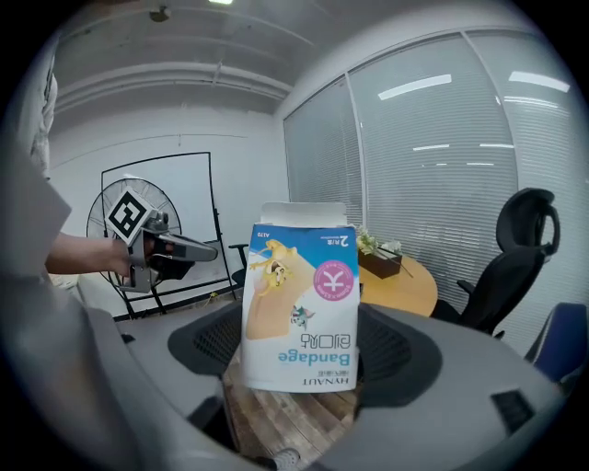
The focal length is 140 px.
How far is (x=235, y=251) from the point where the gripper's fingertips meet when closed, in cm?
184.8

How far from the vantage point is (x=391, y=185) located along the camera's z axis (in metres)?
0.86

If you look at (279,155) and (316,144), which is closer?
(316,144)

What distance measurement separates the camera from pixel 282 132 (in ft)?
5.48

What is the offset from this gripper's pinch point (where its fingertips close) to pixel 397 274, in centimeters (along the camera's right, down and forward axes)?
(50.1, 13.6, 48.2)

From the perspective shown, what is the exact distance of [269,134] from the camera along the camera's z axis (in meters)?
1.76

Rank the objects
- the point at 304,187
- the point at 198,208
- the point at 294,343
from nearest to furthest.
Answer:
the point at 294,343 → the point at 198,208 → the point at 304,187

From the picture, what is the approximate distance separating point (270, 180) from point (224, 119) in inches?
43.01

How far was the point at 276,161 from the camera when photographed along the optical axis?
1.87 m

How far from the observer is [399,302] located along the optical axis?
1.338 ft

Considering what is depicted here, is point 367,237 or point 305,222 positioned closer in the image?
point 305,222

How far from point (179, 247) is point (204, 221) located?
1241 mm

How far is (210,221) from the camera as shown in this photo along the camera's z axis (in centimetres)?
122.4

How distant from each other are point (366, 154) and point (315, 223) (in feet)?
3.90

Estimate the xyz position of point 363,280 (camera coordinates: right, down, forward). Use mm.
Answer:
(303, 202, 590)

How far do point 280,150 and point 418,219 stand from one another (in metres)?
1.84

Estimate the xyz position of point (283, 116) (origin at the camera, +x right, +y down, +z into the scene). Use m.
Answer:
(-0.185, -1.664, 1.562)

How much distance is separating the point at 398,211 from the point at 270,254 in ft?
3.56

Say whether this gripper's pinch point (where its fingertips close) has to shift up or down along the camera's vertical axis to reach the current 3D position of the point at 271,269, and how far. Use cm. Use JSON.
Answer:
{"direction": "up", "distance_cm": 3.0}

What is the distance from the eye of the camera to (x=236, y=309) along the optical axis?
0.251 feet

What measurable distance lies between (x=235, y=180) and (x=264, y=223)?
6.033 ft

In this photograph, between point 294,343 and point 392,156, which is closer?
point 294,343

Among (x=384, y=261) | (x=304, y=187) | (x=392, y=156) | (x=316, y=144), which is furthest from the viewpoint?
(x=304, y=187)

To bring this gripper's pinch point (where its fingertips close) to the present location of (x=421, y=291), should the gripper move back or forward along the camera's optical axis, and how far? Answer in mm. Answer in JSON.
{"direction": "forward", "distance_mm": 327}

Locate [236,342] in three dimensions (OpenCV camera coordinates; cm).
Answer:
(-4.0, 6.9, 7.3)

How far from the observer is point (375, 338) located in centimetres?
5.8

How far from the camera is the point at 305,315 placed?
82mm
